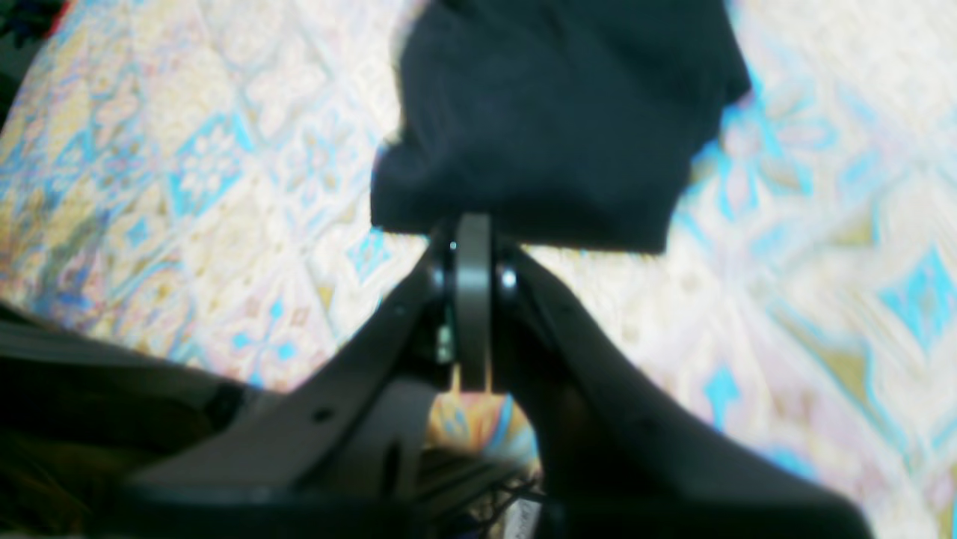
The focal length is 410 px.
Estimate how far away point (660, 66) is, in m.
0.213
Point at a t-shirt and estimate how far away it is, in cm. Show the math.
Pixel: (554, 112)
Opposite edges: (403, 108), (719, 128)
Span in the image = sqrt((719 - 403)^2 + (128 - 108)^2) = 317 px
True span: about 18.7 cm
Distance = focal length * true span / span in the image = 410 * 18.7 / 317 = 24.2 cm
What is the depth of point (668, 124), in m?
0.205
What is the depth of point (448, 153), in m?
0.247
